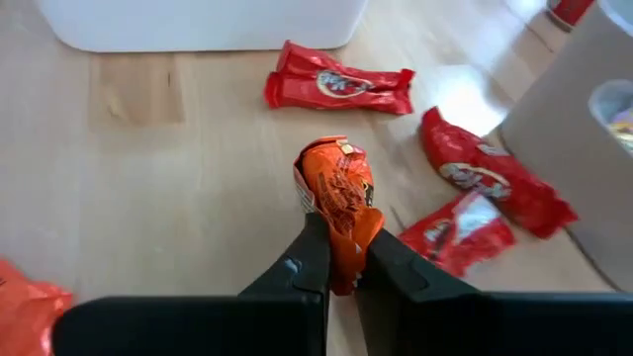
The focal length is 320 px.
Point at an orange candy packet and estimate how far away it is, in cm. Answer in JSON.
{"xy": [337, 198], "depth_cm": 10.2}
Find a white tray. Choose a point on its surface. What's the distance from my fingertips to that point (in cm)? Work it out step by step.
Where the fingertips would meet: at (346, 230), depth ≈ 10.9 cm
White tray: at (198, 23), depth ≈ 17.2 cm
Ahead = object depth - fingertip depth = 17.2 - 10.9 = 6.3 cm
Right of the fingertips ≈ -7.3 cm
Down from the fingertips ≈ -10.0 cm
Distance = sqrt(ahead^2 + right^2 + down^2) = sqrt(6.3^2 + (-7.3)^2 + (-10.0)^2) = 13.9 cm
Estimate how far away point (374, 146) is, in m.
0.178
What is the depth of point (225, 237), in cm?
13.3
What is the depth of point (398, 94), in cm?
19.3
